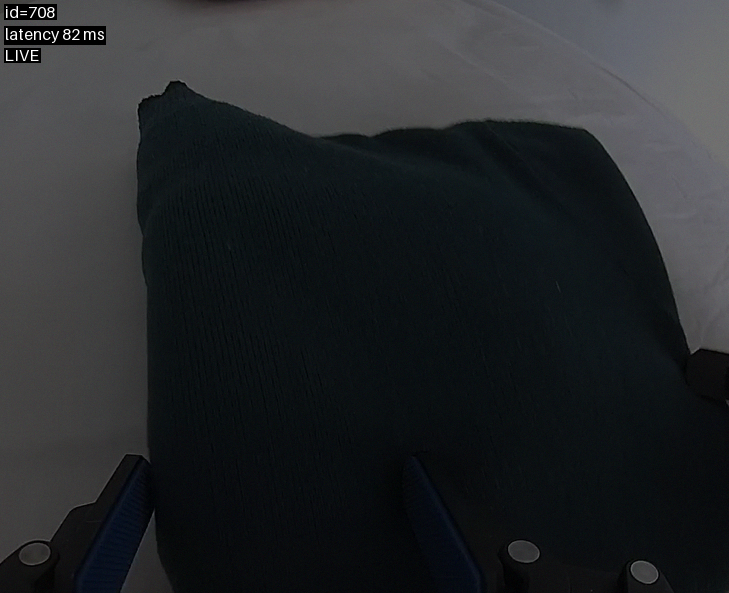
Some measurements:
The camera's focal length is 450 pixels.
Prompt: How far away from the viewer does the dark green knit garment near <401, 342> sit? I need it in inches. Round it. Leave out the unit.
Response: 5

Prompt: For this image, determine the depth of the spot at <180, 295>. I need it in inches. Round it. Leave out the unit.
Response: 5

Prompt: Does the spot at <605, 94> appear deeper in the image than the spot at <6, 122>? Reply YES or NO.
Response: YES

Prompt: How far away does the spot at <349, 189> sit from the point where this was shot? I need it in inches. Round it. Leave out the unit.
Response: 6

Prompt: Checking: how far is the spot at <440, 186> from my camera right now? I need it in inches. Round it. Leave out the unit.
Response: 7

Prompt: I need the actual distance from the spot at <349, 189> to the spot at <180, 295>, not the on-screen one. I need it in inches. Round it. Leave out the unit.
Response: 3

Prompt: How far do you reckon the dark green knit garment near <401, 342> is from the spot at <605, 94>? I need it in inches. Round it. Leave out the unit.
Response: 20

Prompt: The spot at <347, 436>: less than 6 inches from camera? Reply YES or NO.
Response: YES

